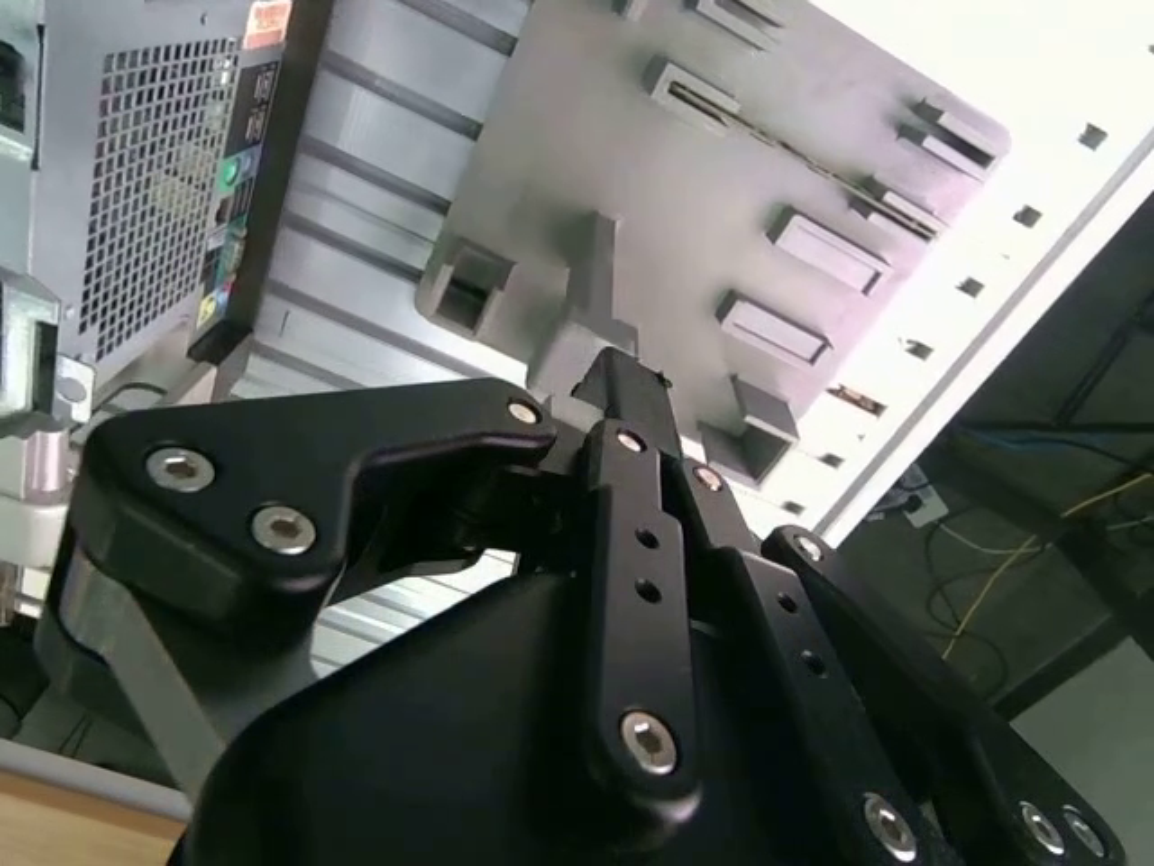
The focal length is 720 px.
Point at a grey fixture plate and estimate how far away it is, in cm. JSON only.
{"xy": [574, 143], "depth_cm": 32.7}
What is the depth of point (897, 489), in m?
1.382
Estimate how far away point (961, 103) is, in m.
0.310
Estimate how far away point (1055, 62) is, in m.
0.307
